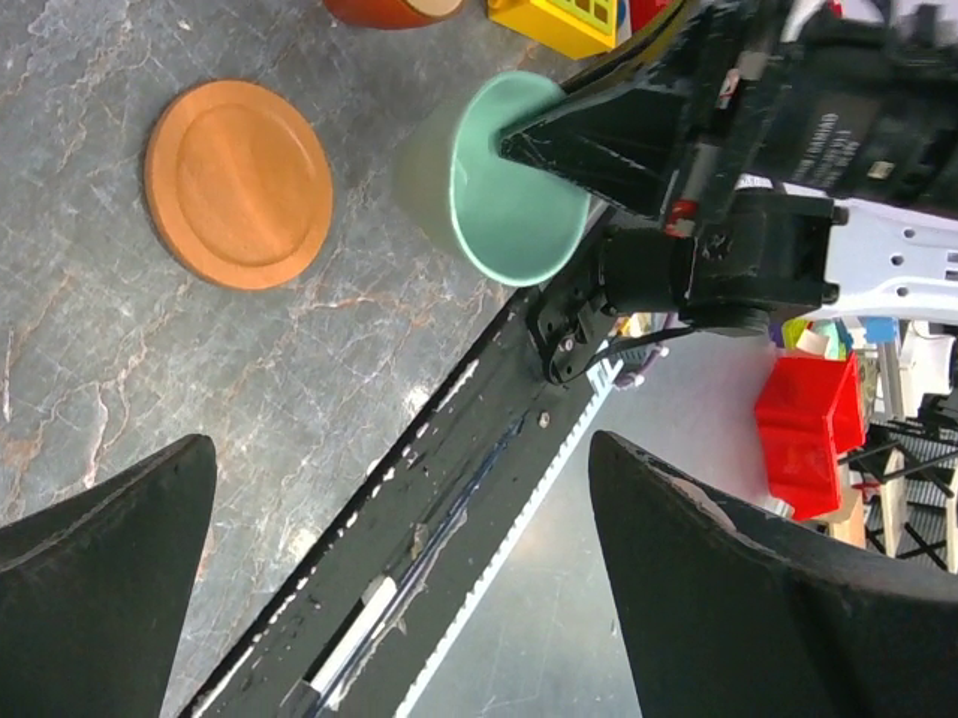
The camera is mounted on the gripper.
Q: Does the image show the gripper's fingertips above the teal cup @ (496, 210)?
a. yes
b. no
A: b.
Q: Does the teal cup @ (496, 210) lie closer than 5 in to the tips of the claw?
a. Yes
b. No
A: b.
